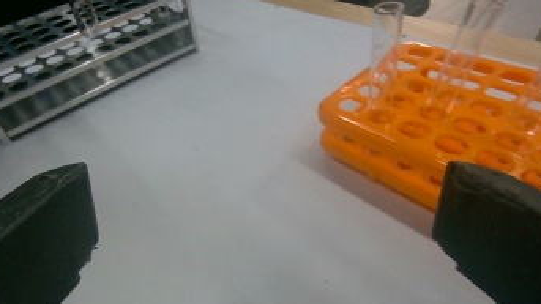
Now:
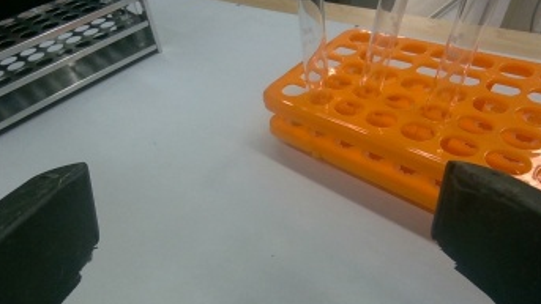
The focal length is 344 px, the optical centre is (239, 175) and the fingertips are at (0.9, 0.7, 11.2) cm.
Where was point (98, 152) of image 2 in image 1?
[135, 154]
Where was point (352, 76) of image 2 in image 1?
[415, 94]
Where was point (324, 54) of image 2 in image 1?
[392, 70]
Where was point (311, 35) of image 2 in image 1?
[381, 50]
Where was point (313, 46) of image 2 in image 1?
[381, 62]
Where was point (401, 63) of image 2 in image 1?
[469, 84]
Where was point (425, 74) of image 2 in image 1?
[493, 96]
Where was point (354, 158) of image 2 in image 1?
[413, 181]
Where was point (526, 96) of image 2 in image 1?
out of view
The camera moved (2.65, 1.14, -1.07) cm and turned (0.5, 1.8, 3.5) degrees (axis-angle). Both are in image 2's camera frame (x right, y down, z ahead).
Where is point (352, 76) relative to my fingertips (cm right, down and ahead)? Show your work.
Same point in image 1: (415, 94)
Lens distortion: small
Without the rotation = (415, 94) rotated by (-0.5, -1.8, -3.5) degrees = (396, 88)
Parallax in x = 396 - 352 = 44 px
Pixels from centre = 396 - 239 = 157 px
Depth = (focal length * move right - pixels from centre * move ahead) / parallax = (344 * 2.65 - 157 * (-1.07)) / 44 = (911.6 - (-167.99)) / 44 = 1079.59 / 44 = 24.5 cm
Right of the camera = (x - centre x) * depth / focal length = (352 - 239) * 24.5 / 344 = 8.0 cm
Down from the camera = (y - centre y) * depth / focal length = (76 - 175) * 24.5 / 344 = -7.1 cm
From the fingertips = (right, down, depth) - fingertips = (8.0, -7.1, 24.5) - (0.9, 0.7, 11.2) = (7.1, -7.8, 13.3) cm
If I closed now, would that point be between the fingertips? no
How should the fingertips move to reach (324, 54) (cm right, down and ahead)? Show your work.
Same point in image 1: (392, 70)
Lens distortion: small
Without the rotation = (392, 70) rotated by (-0.5, -1.8, -3.5) degrees = (372, 66)
Parallax in x = 372 - 324 = 48 px
Pixels from centre = 372 - 239 = 133 px
Depth = (focal length * move right - pixels from centre * move ahead) / parallax = (344 * 2.65 - 133 * (-1.07)) / 48 = (911.6 - (-142.31)) / 48 = 1053.91 / 48 = 22.0 cm
Right of the camera = (x - centre x) * depth / focal length = (324 - 239) * 22.0 / 344 = 5.4 cm
Down from the camera = (y - centre y) * depth / focal length = (54 - 175) * 22.0 / 344 = -7.7 cm
From the fingertips = (right, down, depth) - fingertips = (5.4, -7.7, 22.0) - (0.9, 0.7, 11.2) = (4.5, -8.4, 10.8) cm
If I closed now, would that point be between the fingertips? no
